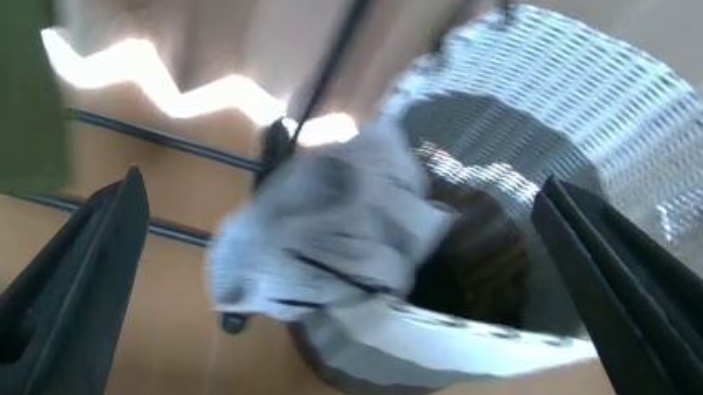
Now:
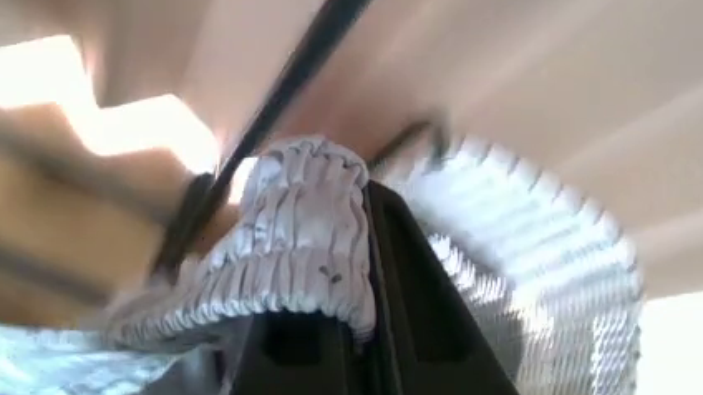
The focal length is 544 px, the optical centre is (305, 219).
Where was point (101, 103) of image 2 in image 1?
[181, 88]
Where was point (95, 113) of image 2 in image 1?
[177, 91]
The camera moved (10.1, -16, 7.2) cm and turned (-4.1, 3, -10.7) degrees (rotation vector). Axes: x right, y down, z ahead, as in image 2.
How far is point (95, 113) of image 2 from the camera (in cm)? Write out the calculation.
In image 1: (177, 91)
Lens distortion: small
With the camera's turn undone = (177, 91) rotated by (4.1, -3, 10.7) degrees = (174, 22)
Disparity in y = 22 − 113 = -91 px
Pixels from centre = 22 − 219 = -197 px
Depth = (focal length × move down − pixels from centre × move ahead) / disparity = (544 × (-16) − (-197) × 7.2) / (-91) = (-8704 − (-1418.4)) / (-91) = -7285.6 / (-91) = 80.1 cm
